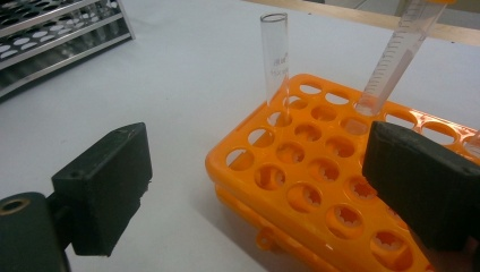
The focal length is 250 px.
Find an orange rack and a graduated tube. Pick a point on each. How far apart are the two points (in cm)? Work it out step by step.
Orange rack: at (317, 187), depth ≈ 13.5 cm
Graduated tube: at (397, 58), depth ≈ 14.3 cm
Offset across the image ≈ 8.9 cm
Depth offset = 14.3 - 13.5 = 0.8 cm
Distance = √(offset across the image² + depth offset²) = √(8.9² + 0.8²) = 8.9 cm
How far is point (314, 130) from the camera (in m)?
0.17
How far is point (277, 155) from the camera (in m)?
0.15
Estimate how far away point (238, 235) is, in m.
0.17
